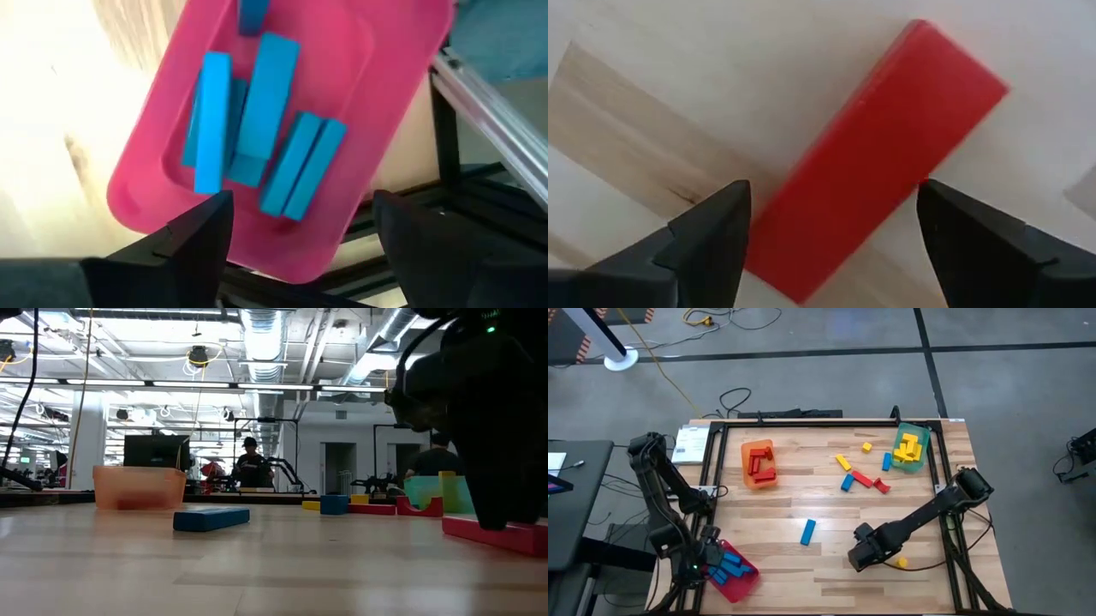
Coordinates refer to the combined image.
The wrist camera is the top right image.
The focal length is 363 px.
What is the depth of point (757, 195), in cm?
12.2
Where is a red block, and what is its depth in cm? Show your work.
Position in the image: (806, 234)
Edge pixels: (774, 287), (964, 50)
Size in pixels = √((964 − 774)² + (287 − 50)²) = 304 px
Actual size ≈ 9.4 cm
Distance from the camera = focal length × actual size / size in pixels = 363 × 9.4 / 304 = 11.2 cm
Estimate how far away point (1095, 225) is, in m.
0.113
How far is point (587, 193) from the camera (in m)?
0.129
